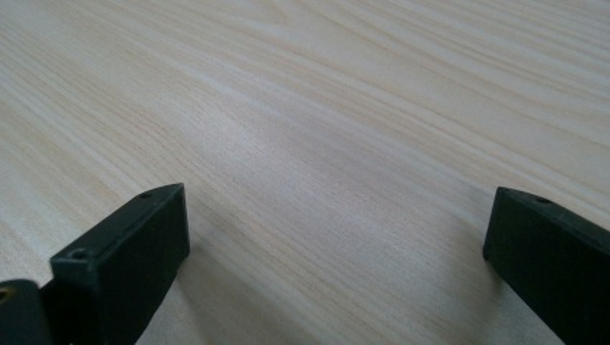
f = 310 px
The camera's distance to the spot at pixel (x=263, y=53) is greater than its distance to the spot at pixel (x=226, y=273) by four centimetres.
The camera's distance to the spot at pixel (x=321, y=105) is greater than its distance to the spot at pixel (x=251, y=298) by three centimetres.
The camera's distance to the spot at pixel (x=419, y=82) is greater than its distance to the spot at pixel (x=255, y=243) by three centimetres.
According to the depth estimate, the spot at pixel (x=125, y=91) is thirteen centimetres from the camera.
